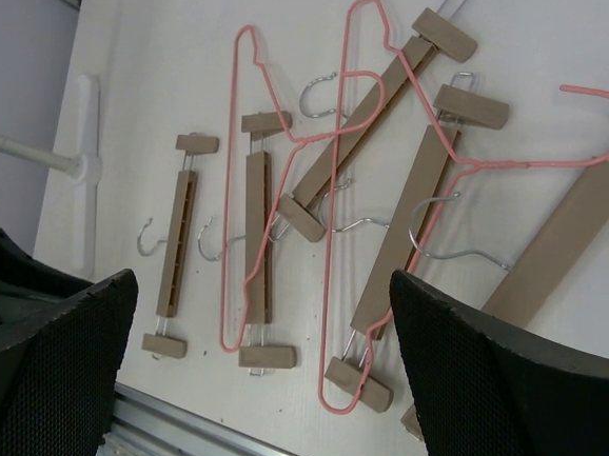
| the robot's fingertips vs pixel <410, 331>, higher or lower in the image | Higher. |
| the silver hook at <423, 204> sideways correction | Right by 5 inches. |
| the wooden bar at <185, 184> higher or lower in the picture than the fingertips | Higher. |
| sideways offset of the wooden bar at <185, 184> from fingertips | Left by 4 inches. |
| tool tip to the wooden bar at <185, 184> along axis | 12 inches. |
